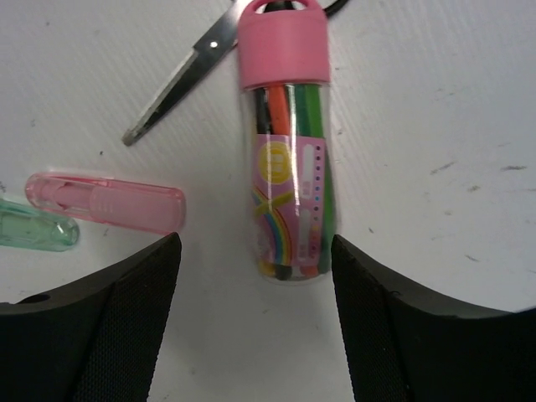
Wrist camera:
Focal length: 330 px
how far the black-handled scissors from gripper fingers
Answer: 10.7cm
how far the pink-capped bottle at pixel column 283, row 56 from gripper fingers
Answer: 8.2cm
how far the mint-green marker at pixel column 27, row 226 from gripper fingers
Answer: 13.4cm
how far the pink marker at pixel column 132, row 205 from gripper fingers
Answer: 7.8cm
